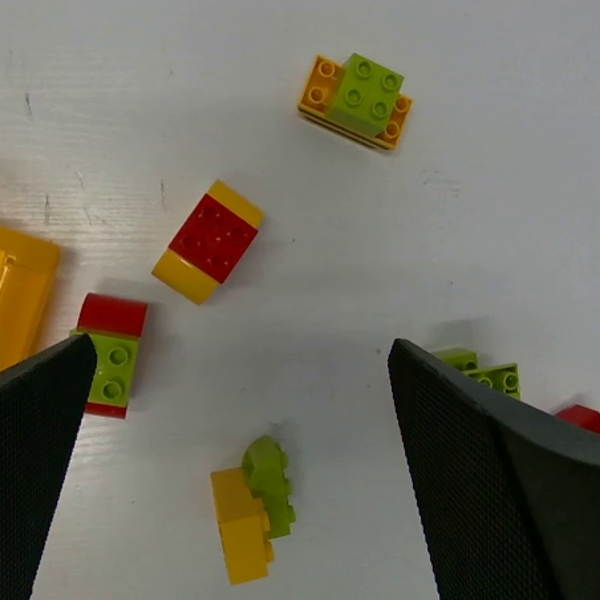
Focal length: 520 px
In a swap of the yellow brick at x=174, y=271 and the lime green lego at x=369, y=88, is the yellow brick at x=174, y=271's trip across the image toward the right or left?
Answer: Right.
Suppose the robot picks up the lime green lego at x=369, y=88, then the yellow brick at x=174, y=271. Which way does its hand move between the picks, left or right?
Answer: Left.
